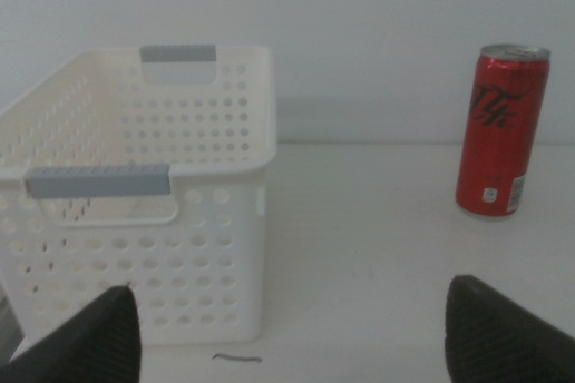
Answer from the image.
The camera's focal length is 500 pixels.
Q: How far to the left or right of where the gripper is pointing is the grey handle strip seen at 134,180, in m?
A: left: 0.078 metres
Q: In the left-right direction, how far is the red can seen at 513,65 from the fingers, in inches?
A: right: 6.9 inches
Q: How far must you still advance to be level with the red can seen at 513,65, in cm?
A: 28.8 centimetres
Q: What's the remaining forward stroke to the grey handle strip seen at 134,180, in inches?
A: 5.8 inches
